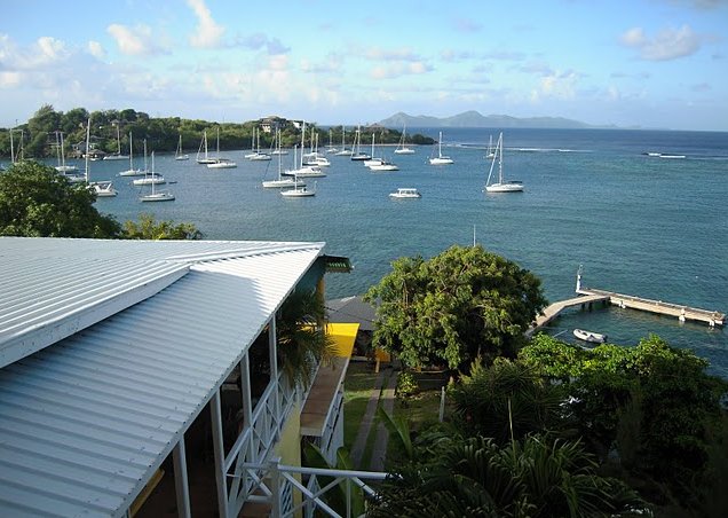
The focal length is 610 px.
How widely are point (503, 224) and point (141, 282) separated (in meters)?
51.7

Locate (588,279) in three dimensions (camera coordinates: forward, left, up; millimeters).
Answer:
(39906, -14744, -1313)

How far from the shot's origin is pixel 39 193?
73.4ft

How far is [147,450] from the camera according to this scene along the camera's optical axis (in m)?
4.49

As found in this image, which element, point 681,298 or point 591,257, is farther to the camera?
point 591,257

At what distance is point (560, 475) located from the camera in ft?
17.1

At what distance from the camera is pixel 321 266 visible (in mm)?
12547

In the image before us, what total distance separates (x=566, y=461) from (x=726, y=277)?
133 ft

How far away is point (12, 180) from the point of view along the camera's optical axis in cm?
2244

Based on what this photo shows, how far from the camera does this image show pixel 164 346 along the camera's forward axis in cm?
629

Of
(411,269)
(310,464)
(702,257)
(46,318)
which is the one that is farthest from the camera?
(702,257)

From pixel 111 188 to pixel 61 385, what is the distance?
3048 inches

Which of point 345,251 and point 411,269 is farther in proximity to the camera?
point 345,251

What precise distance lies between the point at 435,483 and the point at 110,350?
10.9 ft

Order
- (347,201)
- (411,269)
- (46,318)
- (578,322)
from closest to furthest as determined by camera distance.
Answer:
(46,318)
(411,269)
(578,322)
(347,201)

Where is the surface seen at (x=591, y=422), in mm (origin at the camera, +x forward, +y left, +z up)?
(11648, -4347, -3121)

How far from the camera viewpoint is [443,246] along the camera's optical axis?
4803 centimetres

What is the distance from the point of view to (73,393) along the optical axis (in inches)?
196

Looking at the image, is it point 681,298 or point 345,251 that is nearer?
point 681,298

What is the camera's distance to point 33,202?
71.7 feet

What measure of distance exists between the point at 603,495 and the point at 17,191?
22.7 m

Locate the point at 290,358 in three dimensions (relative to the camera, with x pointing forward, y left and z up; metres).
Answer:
(9.45, 1.15, -1.54)

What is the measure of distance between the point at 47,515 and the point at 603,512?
420 cm
